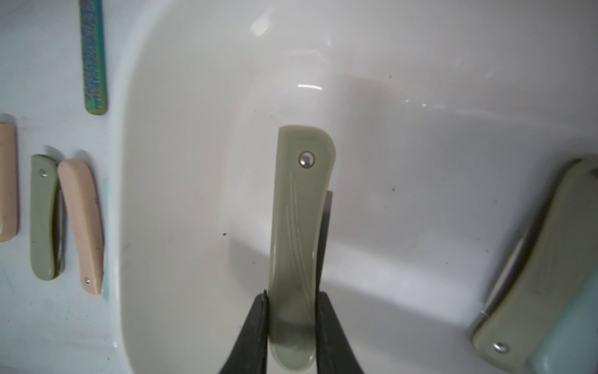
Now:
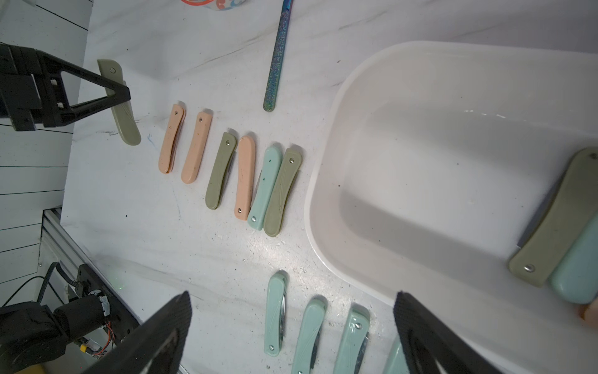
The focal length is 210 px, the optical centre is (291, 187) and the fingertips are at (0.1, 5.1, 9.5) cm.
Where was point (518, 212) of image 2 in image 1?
[480, 258]
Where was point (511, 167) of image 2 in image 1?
[471, 189]
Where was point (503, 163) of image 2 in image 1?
[459, 183]
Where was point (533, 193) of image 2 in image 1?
[501, 229]
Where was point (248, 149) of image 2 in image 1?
[74, 182]
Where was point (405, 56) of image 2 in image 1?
out of view
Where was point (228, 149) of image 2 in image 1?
[47, 183]
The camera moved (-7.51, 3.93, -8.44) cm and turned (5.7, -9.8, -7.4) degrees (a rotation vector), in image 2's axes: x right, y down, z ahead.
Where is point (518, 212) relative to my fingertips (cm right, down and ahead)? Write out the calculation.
In image 1: (480, 258)
Lens distortion: small
Corrected for the turn = (480, 258) rotated by (-5.7, 9.8, 7.4) degrees = (555, 333)
Parallax in y = 333 - 212 = 121 px
Pixels from centre = 333 - 187 = 146 px
Depth = (focal length * move down - pixels from centre * move ahead) / parallax = (210 * 3.93 - 146 * (-8.44)) / 121 = (825.3 - (-1232.24)) / 121 = 2057.54 / 121 = 17.0 cm
Right of the camera = (x - centre x) * depth / focal length = (518 - 291) * 17.0 / 210 = 18.4 cm
Down from the camera = (y - centre y) * depth / focal length = (212 - 187) * 17.0 / 210 = 2.0 cm
Offset = (right, down, depth) - fingertips = (18.4, 2.0, 17.0) - (0.1, 5.1, 9.5) = (18.3, -3.1, 7.5) cm
Between the fingers? no
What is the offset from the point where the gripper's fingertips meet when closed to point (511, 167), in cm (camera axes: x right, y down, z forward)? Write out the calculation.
In image 1: (471, 189)
Lens distortion: small
Corrected for the turn = (471, 189) rotated by (-5.7, 9.8, 7.4) degrees = (544, 243)
Parallax in y = 243 - 167 = 76 px
Pixels from centre = 243 - 187 = 56 px
Depth = (focal length * move down - pixels from centre * move ahead) / parallax = (210 * 3.93 - 56 * (-8.44)) / 76 = (825.3 - (-472.64)) / 76 = 1297.94 / 76 = 17.1 cm
Right of the camera ~ 18.0 cm
Down from the camera ~ -1.5 cm
Offset = (right, down, depth) - fingertips = (18.0, -1.5, 17.1) - (0.1, 5.1, 9.5) = (17.9, -6.6, 7.6) cm
Between the fingers? no
